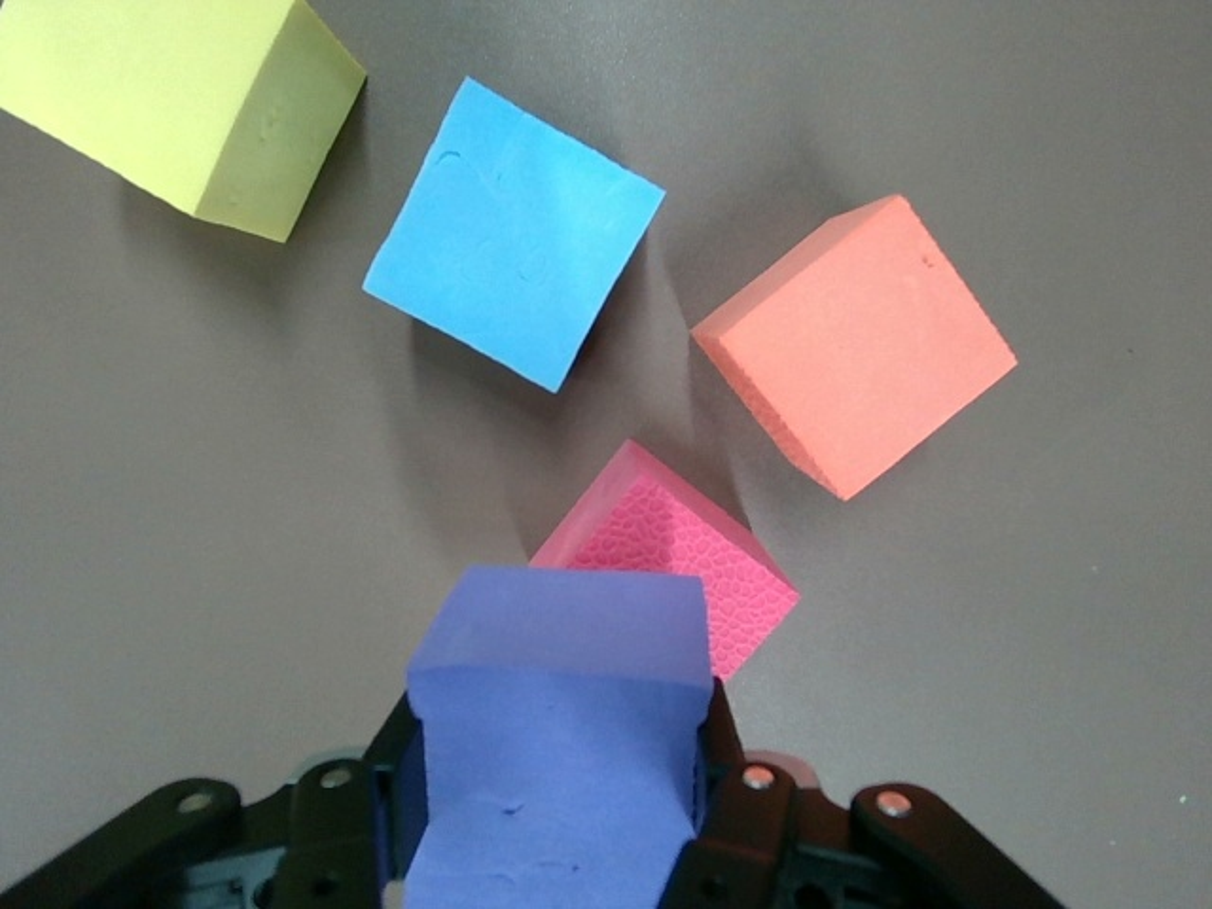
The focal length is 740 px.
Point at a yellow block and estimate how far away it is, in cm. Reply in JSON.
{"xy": [216, 103], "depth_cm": 18.4}
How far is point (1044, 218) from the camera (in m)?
0.255
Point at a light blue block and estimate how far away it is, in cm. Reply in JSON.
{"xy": [516, 235], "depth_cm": 19.3}
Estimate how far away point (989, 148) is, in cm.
25.0
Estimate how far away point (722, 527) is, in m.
0.221
